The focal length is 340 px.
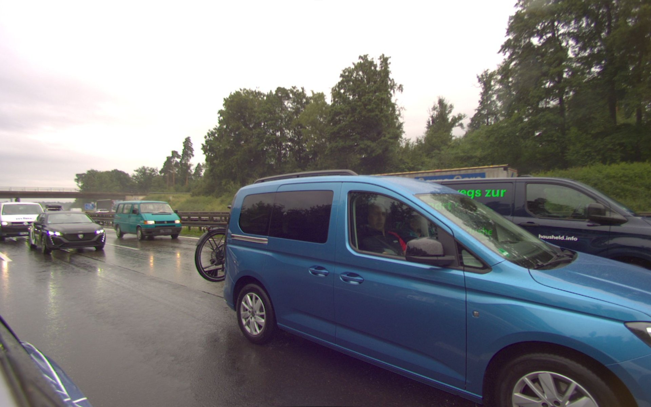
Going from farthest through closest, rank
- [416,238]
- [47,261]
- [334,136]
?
[334,136] > [47,261] > [416,238]

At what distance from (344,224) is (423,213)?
109 centimetres

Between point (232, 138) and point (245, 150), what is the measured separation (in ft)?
23.8

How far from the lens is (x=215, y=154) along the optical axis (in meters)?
79.1

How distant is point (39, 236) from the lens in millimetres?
11708

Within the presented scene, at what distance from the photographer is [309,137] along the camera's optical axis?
5934cm

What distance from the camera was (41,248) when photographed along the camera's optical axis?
11.5 metres

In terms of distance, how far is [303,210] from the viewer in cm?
322

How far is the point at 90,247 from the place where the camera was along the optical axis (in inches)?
486

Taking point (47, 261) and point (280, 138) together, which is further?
point (280, 138)

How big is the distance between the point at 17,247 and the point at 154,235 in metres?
6.70

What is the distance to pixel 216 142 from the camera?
79821 mm

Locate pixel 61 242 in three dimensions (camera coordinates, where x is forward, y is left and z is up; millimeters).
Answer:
(11515, 8799, -1338)

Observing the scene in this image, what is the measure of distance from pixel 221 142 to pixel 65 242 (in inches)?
2684

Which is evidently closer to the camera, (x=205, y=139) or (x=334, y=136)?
(x=334, y=136)

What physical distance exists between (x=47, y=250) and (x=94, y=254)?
1.47 meters

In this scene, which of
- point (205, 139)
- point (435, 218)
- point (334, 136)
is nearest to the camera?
point (435, 218)

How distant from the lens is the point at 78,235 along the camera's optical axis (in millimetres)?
11845

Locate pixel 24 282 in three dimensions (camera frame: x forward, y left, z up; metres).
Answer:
(7.00, 6.12, -1.61)

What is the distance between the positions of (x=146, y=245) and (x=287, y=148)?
60.1 m

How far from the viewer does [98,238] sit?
40.2ft

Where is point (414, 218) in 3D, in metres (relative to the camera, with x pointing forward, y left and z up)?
(2.56, -0.71, -0.12)

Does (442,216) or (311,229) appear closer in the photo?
(442,216)
